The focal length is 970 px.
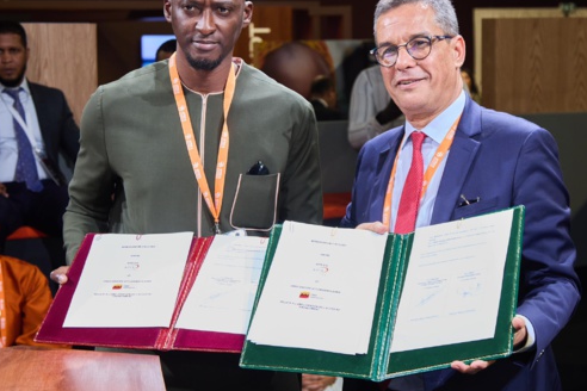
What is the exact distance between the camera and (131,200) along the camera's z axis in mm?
2336

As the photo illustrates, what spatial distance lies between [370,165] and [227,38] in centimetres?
47

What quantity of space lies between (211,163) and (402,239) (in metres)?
0.66

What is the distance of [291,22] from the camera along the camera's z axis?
851 centimetres

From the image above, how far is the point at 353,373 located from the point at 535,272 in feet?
1.31

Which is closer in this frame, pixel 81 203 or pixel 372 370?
pixel 372 370

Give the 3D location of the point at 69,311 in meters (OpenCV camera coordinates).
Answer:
(-0.47, 0.24, 2.03)

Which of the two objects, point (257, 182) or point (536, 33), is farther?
point (536, 33)

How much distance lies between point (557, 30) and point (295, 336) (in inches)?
207

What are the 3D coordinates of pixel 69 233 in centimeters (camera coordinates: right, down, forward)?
(-55, 9, 240)

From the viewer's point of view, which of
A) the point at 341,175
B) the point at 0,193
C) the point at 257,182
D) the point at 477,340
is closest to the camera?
the point at 477,340

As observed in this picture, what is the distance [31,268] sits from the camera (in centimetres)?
422

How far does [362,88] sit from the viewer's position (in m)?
5.99

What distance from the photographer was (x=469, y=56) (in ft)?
33.3

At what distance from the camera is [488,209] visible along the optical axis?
1.85 m

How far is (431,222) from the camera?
6.17ft

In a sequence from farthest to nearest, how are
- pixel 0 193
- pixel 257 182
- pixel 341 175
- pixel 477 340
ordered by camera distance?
1. pixel 341 175
2. pixel 0 193
3. pixel 257 182
4. pixel 477 340

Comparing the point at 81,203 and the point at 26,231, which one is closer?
the point at 81,203

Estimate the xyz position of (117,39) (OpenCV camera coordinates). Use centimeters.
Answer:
(-117, -103, 640)

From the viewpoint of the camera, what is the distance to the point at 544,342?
5.71 feet

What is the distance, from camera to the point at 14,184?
4.75 m

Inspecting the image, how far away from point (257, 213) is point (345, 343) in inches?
25.0

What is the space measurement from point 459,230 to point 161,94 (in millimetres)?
936
